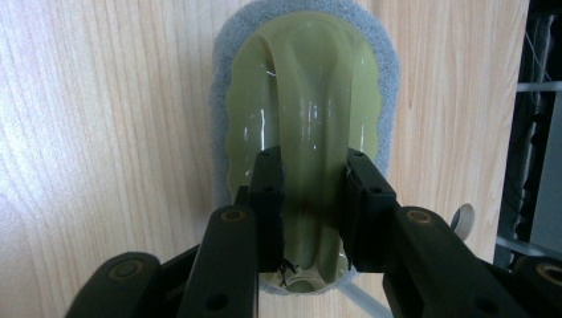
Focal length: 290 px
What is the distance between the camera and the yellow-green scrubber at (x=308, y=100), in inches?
3.4 in

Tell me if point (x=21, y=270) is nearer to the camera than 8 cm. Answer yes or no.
No

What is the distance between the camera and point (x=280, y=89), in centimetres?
8.6 cm

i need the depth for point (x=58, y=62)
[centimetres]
13.1 cm

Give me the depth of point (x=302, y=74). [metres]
0.086 m

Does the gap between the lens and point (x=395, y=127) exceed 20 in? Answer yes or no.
No

